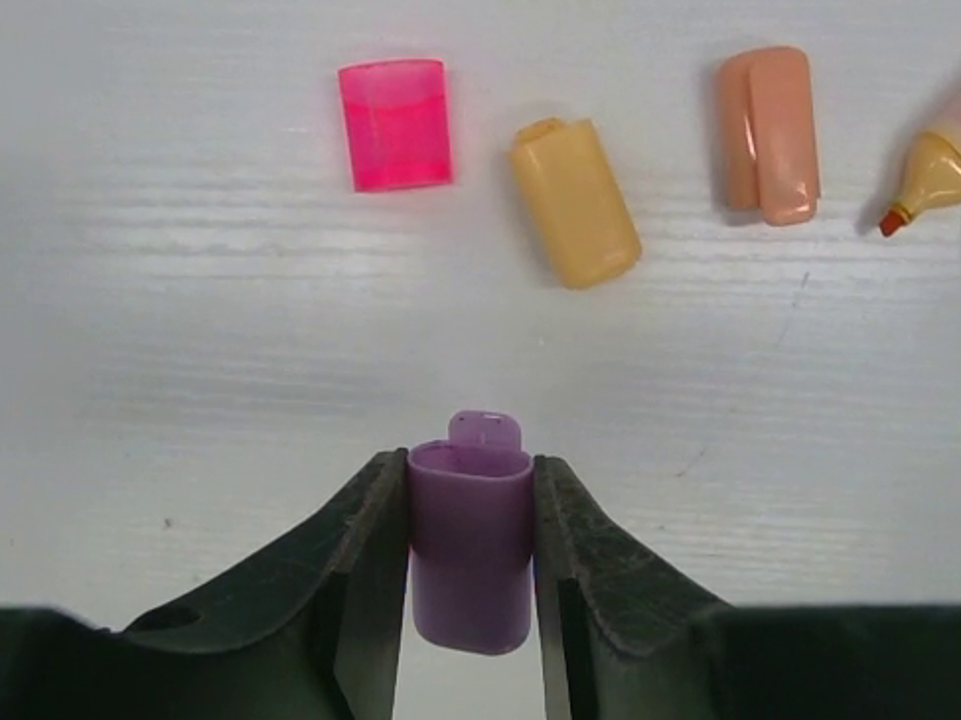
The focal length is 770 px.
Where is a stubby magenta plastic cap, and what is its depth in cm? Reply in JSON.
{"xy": [468, 476], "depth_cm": 13.2}
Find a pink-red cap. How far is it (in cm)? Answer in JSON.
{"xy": [393, 97], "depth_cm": 19.2}
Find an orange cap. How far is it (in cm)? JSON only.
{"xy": [762, 85], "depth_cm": 19.1}
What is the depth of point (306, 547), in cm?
9.6
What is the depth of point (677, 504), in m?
0.227
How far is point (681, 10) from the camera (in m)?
0.202
